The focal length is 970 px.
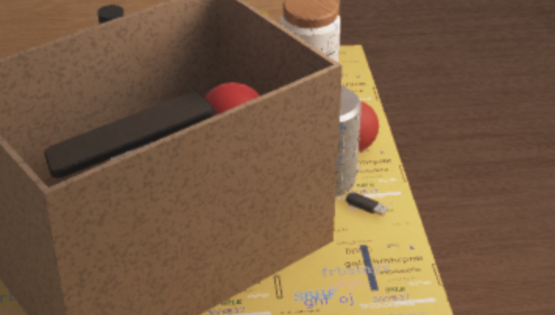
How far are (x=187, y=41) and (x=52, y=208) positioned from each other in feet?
1.05

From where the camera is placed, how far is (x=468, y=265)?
195.2cm

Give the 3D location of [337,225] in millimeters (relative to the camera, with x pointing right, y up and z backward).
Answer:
(64, -73, -1047)

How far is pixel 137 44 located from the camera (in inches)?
38.70

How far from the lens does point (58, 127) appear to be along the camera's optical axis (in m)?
0.97

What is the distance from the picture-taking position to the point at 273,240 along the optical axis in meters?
0.96

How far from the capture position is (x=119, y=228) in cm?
81.5

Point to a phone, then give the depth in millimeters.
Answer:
(127, 134), 888 millimeters

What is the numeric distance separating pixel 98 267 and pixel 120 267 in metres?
0.02

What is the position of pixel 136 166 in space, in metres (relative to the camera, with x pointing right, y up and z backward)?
(-0.115, -0.007, -0.792)

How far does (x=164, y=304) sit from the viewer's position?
0.90m

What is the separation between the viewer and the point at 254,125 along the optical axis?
2.812 feet

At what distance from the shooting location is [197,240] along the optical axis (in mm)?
887
